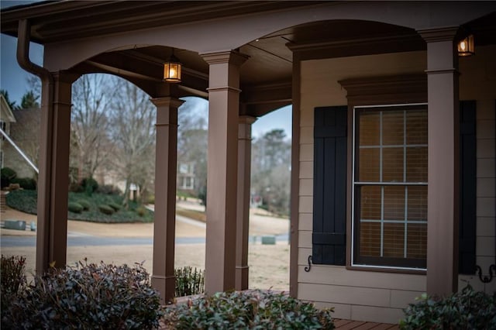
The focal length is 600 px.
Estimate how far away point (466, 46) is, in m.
5.77
